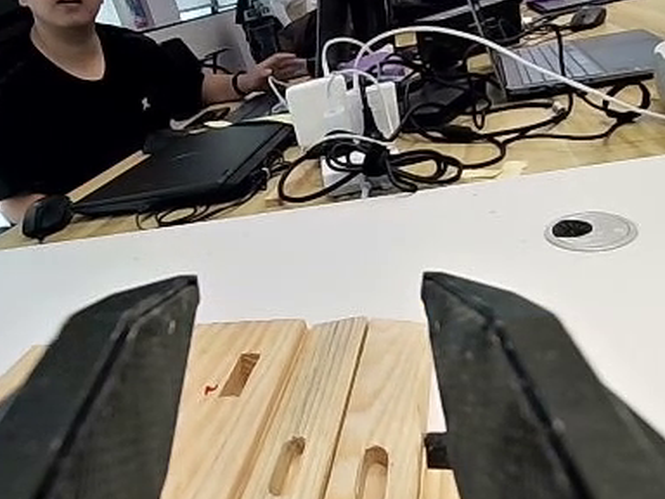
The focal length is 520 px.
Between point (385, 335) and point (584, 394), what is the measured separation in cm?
23.2

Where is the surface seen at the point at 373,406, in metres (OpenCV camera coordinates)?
(0.019, 0.073, 0.246)

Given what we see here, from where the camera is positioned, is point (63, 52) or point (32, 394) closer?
point (32, 394)

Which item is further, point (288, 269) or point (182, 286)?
point (288, 269)

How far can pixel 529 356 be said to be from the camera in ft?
0.220

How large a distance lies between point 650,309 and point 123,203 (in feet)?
1.977

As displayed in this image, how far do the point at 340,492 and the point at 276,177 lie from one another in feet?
1.759

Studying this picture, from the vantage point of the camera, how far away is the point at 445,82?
2.732 ft

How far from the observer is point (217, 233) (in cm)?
54.0

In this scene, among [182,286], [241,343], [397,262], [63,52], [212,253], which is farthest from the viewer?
[63,52]

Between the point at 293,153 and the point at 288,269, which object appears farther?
the point at 293,153

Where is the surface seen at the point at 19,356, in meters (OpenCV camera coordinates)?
(-0.245, 0.083, 0.401)

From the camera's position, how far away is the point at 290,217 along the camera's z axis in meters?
0.535

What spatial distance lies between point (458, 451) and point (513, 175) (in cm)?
47.6

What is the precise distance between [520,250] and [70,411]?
36.3 cm

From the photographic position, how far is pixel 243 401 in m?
0.265

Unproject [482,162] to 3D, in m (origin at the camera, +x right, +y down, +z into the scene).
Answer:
(0.159, -0.093, 0.570)

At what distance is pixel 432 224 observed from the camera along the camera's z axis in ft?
1.474

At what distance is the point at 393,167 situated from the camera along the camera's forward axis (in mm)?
543

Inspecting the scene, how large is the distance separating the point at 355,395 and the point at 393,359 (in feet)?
0.103

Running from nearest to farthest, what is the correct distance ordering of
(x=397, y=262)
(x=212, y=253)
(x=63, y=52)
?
1. (x=397, y=262)
2. (x=212, y=253)
3. (x=63, y=52)

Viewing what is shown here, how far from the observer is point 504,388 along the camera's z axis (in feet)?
0.221

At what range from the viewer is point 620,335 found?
0.286 metres
